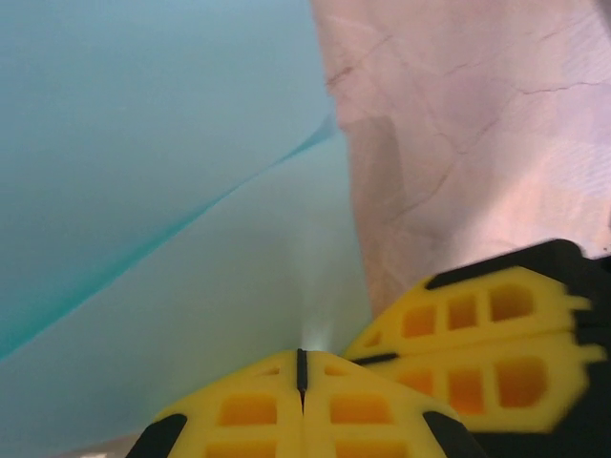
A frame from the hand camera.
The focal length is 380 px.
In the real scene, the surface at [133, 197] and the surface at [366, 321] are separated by 0.079 m, point to point.
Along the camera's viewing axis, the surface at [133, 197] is 0.058 m out.
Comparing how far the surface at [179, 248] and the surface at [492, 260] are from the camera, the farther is the surface at [492, 260].
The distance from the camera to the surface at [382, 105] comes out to 0.087 m.
